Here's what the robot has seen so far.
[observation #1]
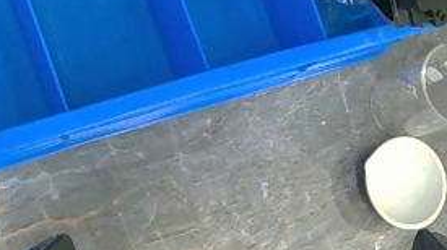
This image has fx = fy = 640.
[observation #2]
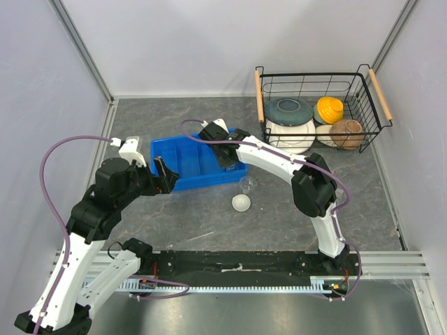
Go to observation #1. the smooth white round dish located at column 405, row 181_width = 6.6 centimeters
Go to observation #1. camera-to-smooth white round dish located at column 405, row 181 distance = 45.5 centimeters
